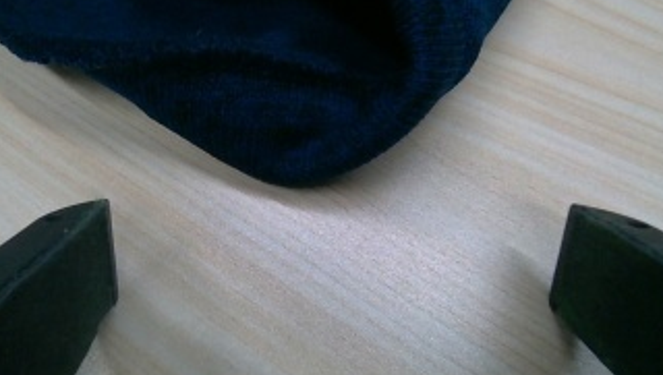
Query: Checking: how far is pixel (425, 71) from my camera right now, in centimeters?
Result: About 8.9 centimeters.
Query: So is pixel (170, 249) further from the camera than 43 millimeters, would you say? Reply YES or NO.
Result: YES.
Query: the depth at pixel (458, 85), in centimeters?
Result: Looks like 12.9 centimeters.
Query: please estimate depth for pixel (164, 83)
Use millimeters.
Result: Its depth is about 94 millimeters.
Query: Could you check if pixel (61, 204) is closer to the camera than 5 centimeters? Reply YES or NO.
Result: NO.
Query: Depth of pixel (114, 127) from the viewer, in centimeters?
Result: Somewhere near 11.5 centimeters.
